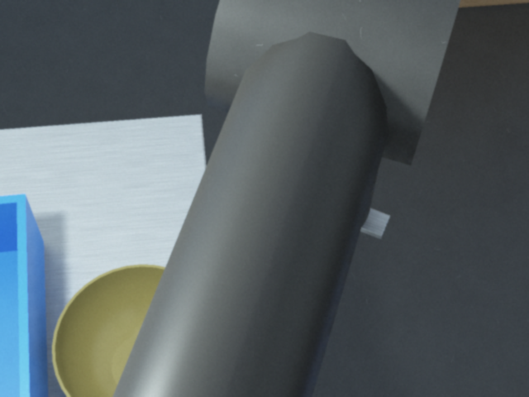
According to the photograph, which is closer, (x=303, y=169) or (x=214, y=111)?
(x=303, y=169)

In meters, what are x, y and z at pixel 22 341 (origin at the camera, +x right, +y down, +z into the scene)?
(-0.236, 0.140, 1.022)

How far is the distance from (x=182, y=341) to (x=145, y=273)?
2.426ft

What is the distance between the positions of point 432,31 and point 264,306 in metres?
0.157

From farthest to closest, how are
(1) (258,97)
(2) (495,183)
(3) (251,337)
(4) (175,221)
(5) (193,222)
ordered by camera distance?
(2) (495,183), (4) (175,221), (1) (258,97), (5) (193,222), (3) (251,337)

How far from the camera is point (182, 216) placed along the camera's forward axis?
4.017 ft

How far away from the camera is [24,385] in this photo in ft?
3.289

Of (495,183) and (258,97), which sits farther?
(495,183)

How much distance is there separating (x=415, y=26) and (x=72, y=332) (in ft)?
2.383

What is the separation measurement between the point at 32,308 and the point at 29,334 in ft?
0.142

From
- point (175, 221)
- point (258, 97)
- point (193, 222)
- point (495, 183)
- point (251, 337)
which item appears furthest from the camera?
point (495, 183)

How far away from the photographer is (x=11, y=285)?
1174mm

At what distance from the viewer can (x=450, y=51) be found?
2.412 m

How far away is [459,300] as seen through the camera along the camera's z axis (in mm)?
2131

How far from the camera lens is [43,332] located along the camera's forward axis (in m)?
1.129

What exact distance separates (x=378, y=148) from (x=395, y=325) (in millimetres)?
1661

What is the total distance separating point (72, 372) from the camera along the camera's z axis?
43.21 inches

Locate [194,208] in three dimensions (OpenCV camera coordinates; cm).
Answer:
(-3.0, 0.4, 44.4)

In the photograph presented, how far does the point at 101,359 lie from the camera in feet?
3.723

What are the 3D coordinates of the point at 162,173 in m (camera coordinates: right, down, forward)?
(-0.122, -0.030, 1.250)

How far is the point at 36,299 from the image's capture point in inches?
43.46

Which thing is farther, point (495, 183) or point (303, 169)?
point (495, 183)

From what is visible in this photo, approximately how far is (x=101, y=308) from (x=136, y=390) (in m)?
0.761
